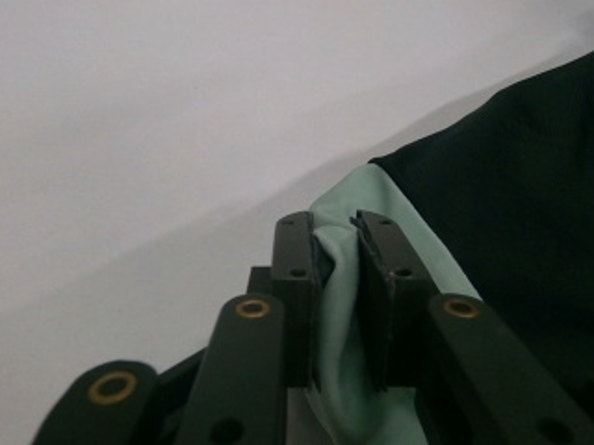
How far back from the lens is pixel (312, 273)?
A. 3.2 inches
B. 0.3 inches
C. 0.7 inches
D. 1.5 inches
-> A. 3.2 inches
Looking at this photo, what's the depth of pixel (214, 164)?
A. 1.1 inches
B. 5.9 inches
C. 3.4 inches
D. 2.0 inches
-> B. 5.9 inches
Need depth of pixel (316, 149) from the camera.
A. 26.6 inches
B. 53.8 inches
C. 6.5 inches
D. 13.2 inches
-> C. 6.5 inches
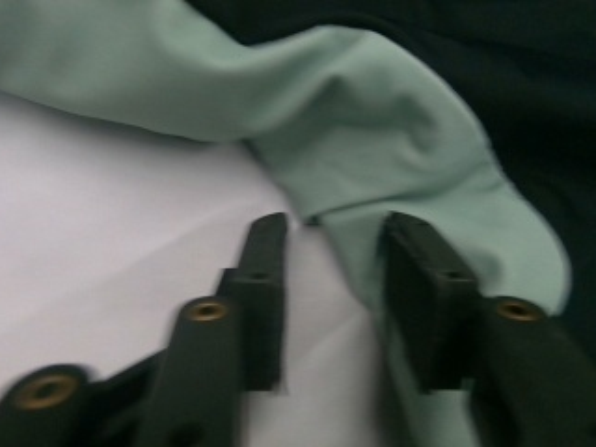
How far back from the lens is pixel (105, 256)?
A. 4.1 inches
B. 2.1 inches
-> A. 4.1 inches
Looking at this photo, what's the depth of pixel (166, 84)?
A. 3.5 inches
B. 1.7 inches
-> A. 3.5 inches
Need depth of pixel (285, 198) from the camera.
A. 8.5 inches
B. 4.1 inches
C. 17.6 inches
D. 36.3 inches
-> B. 4.1 inches
